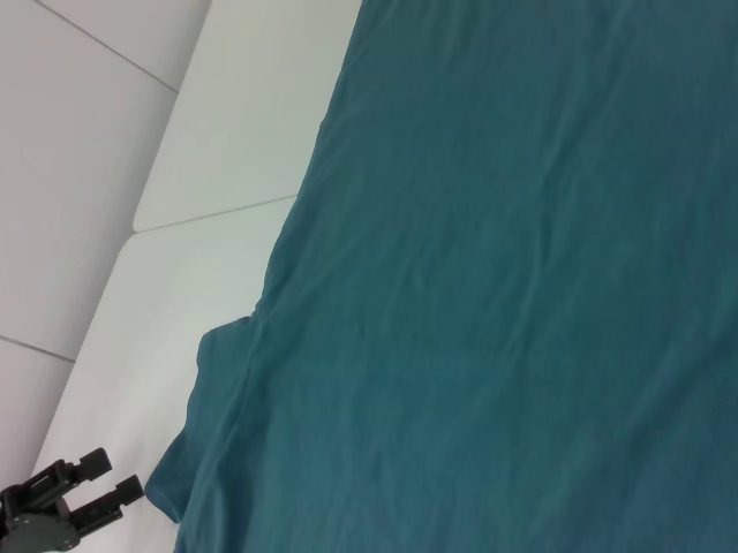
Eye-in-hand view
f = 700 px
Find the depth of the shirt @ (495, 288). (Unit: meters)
0.418 m
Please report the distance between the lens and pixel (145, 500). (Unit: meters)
0.599 m
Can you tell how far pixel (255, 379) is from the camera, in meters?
0.541 m
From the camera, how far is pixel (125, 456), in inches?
25.8 in
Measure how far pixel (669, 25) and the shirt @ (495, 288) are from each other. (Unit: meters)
0.182 m
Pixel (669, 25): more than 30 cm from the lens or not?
yep
